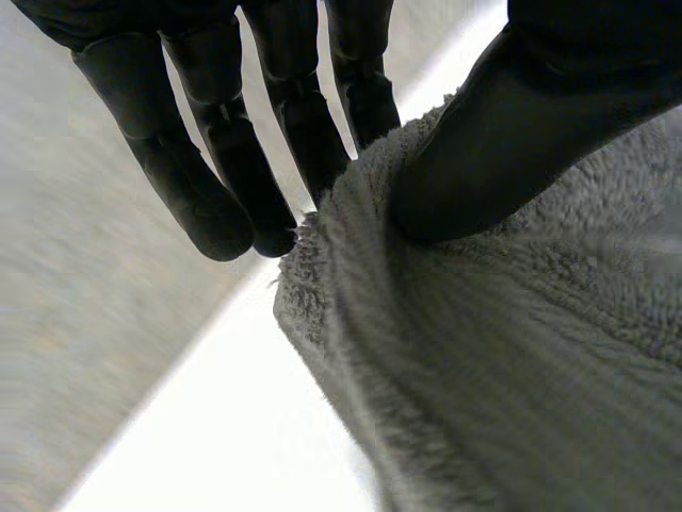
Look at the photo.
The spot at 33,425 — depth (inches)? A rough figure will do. 20 inches
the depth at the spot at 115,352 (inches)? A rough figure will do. 22 inches
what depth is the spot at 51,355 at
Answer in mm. 516 millimeters
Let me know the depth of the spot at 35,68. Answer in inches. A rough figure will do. 19 inches
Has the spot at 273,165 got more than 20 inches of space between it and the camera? yes
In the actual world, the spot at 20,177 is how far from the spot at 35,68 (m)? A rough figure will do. 0.13 meters
